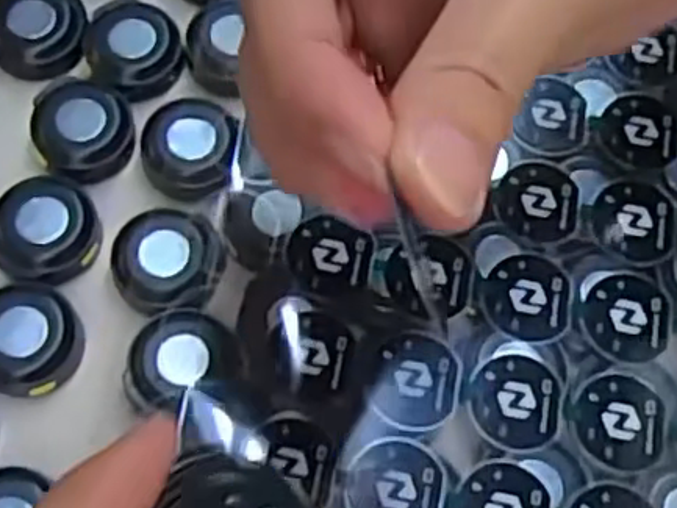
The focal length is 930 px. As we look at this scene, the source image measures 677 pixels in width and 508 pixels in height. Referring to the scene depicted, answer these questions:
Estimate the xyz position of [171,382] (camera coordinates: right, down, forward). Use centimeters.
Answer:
(-4.3, 3.3, 24.0)

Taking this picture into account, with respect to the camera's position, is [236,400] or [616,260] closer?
[236,400]

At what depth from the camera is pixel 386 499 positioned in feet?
0.761

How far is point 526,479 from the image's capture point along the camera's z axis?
23.8 centimetres

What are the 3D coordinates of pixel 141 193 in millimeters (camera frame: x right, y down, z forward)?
(-57, -18, 270)

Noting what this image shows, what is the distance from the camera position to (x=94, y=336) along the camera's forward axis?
0.831 feet

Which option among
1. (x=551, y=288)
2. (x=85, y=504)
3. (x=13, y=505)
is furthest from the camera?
(x=551, y=288)

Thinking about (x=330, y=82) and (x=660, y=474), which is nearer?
(x=330, y=82)

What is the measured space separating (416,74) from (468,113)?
11mm

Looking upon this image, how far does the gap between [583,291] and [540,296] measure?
0.041 feet

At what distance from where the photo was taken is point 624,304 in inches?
10.14

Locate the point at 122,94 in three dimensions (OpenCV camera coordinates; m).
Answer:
(-0.064, -0.047, 0.274)

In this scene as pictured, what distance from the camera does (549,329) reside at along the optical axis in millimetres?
253

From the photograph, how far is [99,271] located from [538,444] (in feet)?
0.417

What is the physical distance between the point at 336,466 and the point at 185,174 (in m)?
0.092

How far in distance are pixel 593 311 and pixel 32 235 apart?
15.4 cm

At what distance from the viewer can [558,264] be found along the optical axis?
0.853ft

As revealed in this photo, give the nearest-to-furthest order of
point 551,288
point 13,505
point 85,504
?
point 85,504 < point 13,505 < point 551,288

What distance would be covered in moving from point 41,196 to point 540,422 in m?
0.147

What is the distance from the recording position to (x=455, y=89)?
0.144m

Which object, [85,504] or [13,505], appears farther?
[13,505]

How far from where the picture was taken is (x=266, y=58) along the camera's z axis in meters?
0.148

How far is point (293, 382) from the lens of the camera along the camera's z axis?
0.241 meters
